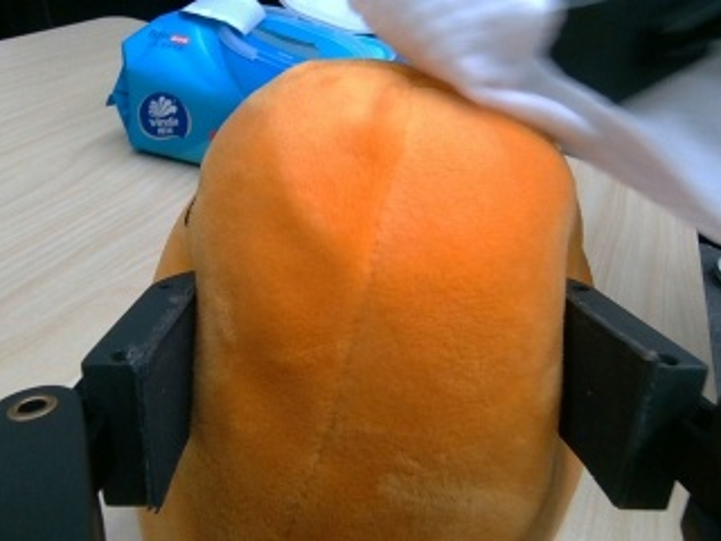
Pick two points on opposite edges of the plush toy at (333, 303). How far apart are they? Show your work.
Real size ~ 6.0 cm
Edge pixels: (198, 297), (562, 315)
Size in the image = sqrt((562 - 198)**2 + (315 - 297)**2) = 364 px
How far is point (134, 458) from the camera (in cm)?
6.8
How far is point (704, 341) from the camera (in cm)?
23.4
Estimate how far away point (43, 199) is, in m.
0.272
